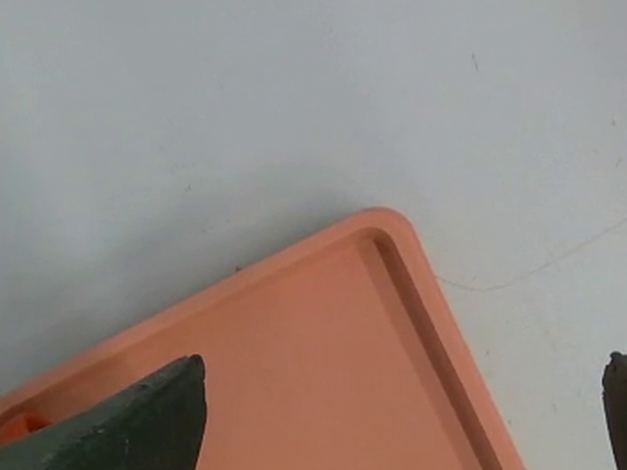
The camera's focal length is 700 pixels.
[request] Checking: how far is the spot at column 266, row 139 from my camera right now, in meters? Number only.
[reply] 0.368
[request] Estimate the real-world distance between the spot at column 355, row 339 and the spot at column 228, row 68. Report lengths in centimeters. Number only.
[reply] 15.3
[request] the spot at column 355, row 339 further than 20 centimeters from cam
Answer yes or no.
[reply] Yes
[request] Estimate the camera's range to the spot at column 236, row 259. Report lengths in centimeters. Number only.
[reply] 36.7
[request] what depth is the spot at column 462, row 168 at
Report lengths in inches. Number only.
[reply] 13.8
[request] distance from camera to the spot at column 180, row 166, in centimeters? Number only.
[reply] 37.4
